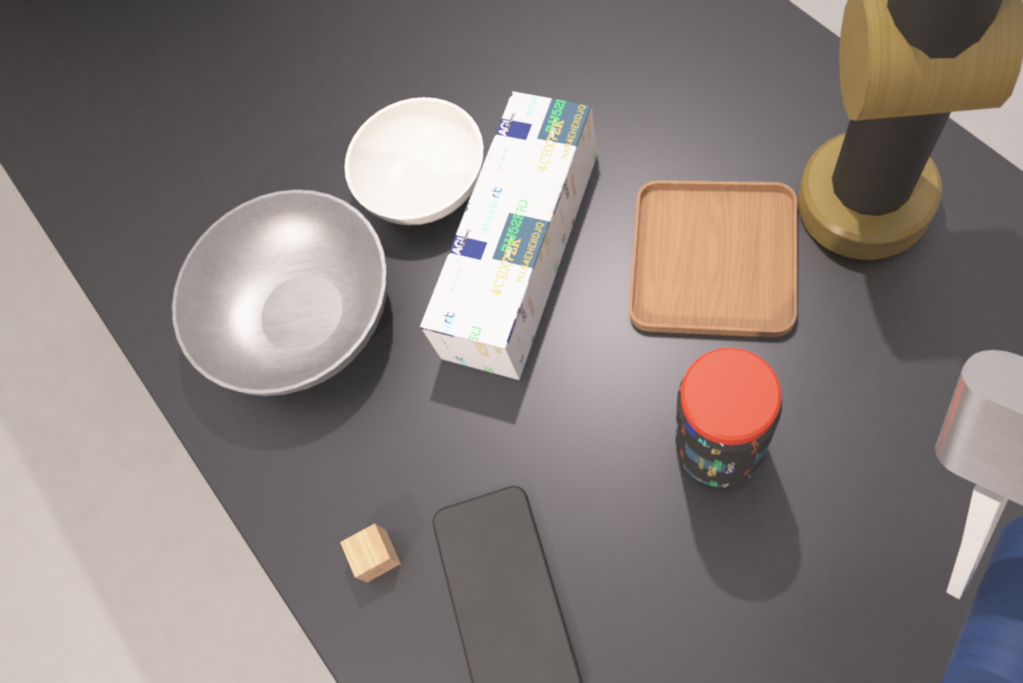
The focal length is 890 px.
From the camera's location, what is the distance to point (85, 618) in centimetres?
150.1

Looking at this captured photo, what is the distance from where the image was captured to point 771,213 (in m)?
0.731

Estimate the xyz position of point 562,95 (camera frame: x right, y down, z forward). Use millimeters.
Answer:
(46, -225, 812)

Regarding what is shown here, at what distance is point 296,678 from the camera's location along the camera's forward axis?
1.408 metres

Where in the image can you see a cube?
(370,553)

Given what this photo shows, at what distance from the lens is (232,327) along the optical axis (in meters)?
0.763

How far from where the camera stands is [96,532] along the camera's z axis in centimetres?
155.7

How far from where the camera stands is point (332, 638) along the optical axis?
0.662 meters

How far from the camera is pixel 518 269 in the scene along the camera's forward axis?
2.206 feet

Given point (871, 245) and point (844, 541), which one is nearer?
point (844, 541)

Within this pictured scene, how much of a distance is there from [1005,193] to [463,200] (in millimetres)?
436

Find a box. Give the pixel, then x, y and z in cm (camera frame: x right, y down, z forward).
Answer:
[512,235], at (0.1, -8.2, 68.4)

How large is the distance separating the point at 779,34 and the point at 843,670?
1.761 feet

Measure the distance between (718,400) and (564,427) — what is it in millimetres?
169

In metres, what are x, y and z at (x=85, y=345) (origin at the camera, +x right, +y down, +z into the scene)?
(-0.818, 0.007, 1.705)

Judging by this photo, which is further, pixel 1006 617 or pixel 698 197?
pixel 698 197

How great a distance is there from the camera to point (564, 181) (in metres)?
0.696

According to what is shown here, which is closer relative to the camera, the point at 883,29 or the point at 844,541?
the point at 883,29

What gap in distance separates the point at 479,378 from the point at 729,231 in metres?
0.239
